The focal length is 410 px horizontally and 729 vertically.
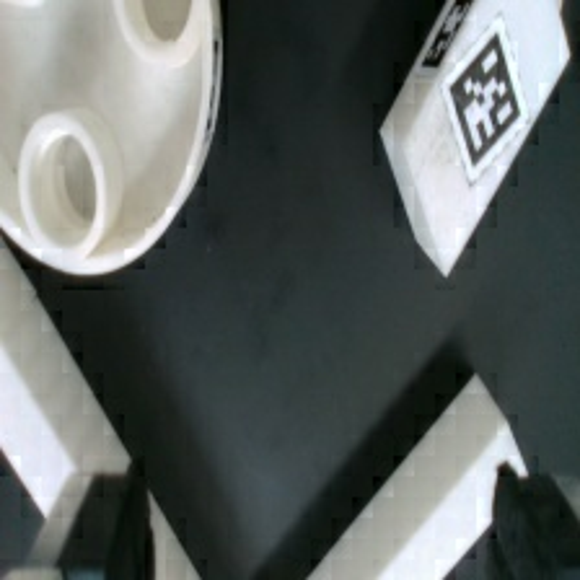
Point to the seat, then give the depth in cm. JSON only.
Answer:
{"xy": [99, 130], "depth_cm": 16.2}

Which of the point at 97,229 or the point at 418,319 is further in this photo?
the point at 418,319

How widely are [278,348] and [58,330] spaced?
10.3 cm

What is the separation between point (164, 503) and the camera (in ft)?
0.689

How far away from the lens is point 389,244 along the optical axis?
0.637 ft

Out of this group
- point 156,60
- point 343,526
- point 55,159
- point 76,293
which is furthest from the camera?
point 343,526

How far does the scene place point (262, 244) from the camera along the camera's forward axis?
191 mm

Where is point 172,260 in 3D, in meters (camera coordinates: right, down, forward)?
(-0.057, -0.007, 0.191)

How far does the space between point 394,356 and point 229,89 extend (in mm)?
107

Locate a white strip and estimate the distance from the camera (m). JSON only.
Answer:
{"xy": [389, 493], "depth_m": 0.207}

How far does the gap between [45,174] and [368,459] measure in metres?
0.164

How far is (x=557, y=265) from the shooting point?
7.86 inches

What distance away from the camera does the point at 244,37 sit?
0.580 feet

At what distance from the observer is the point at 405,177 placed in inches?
6.56

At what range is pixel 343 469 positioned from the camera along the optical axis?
8.34 inches

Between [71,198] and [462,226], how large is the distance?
0.537ft

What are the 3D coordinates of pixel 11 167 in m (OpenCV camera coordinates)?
(-0.117, -0.028, 0.170)

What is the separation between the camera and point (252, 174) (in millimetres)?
186

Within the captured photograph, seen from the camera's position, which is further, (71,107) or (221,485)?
(221,485)
